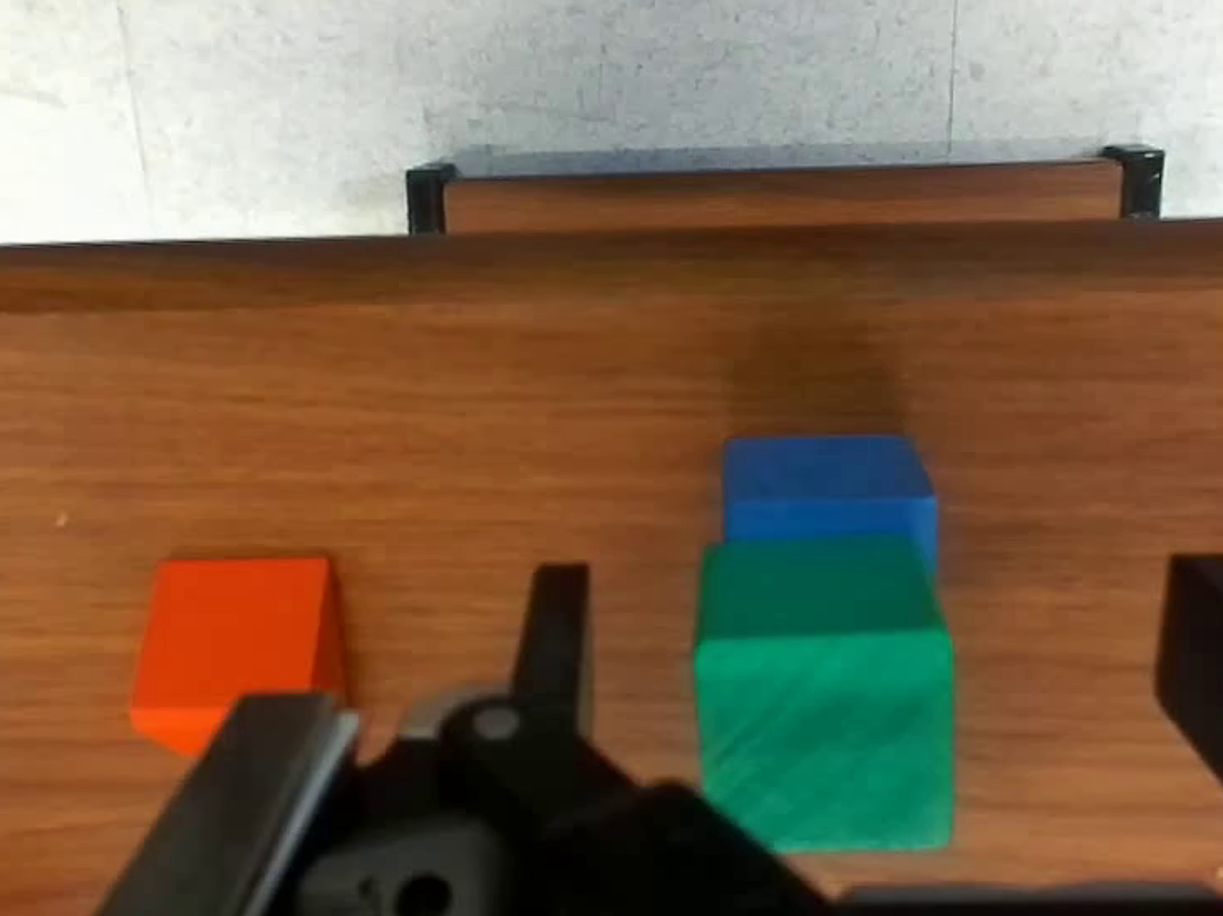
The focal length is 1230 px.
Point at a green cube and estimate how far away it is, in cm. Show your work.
Pixel: (825, 739)
Edges: (823, 538), (823, 849)
Size in pixels = 849 - 538 = 311 px
True size ≈ 4.1 cm
Depth = focal length × true size / size in pixels = 1230 × 4.1 / 311 = 16.2 cm
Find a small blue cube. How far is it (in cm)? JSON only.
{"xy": [828, 469], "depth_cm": 18.2}
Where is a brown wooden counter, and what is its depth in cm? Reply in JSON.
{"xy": [25, 427], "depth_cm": 20.6}
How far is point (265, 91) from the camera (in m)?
0.96
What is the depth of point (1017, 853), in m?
0.22
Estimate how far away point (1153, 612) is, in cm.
20.3
